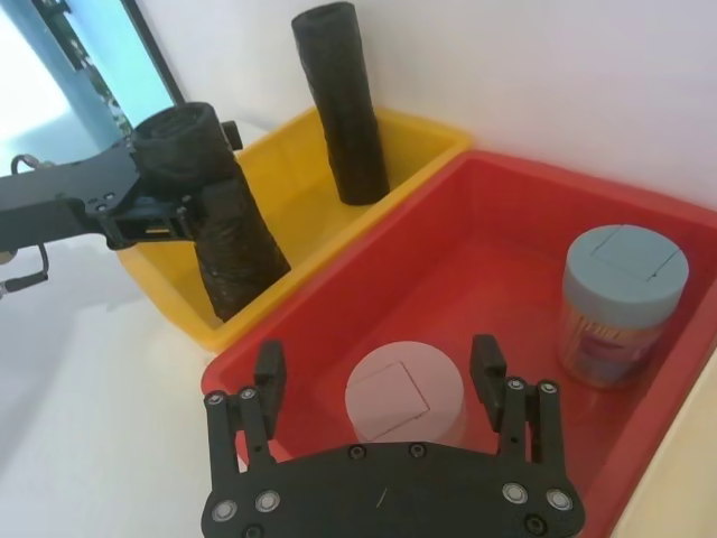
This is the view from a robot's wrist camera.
the grey-lidded jar seen at (618,291) real-world length	87 mm
spatial distance the pale round jar seen at (403,392) to the grey-lidded jar seen at (618,291)	103 mm
the grey-lidded jar seen at (618,291) camera range	189 mm
the pale round jar seen at (403,392) depth (from camera)	178 mm
